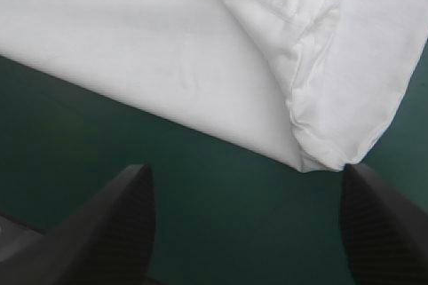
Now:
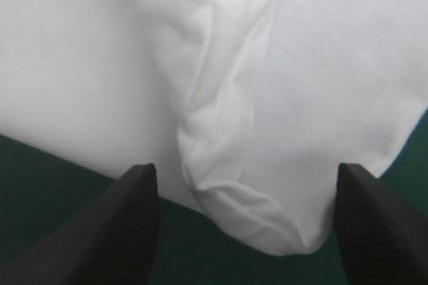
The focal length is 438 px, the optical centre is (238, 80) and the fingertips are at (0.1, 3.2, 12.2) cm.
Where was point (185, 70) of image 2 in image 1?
[290, 71]
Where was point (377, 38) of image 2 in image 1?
[377, 64]
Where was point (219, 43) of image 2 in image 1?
[304, 60]
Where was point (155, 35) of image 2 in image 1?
[276, 61]
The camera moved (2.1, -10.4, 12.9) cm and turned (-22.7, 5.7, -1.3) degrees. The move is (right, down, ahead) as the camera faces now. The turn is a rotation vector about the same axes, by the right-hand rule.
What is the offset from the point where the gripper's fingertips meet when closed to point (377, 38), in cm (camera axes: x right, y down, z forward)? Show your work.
Match in image 1: (377, 64)
Lens distortion: small
Corrected for the turn = (377, 64) rotated by (22.7, -5.7, 1.3) degrees = (343, -116)
Shift in y = -116 - 38 = -154 px
Pixels from centre = -116 - 80 = -196 px
Depth = (focal length · move down - pixels from centre · move ahead) / shift = (438 · (-10.4) - (-196) · 12.9) / (-154) = (-4555.2 - (-2528.4)) / (-154) = -2026.8 / (-154) = 13.2 cm
Right of the camera = (x - centre x) · depth / focal length = (377 - 238) · 13.2 / 438 = 4.2 cm
Down from the camera = (y - centre y) · depth / focal length = (38 - 80) · 13.2 / 438 = -1.3 cm
From the fingertips = (right, down, depth) - fingertips = (4.2, -1.3, 13.2) - (0.1, 3.2, 12.2) = (4.1, -4.5, 1.0) cm
Is that point where the fingertips would close? no
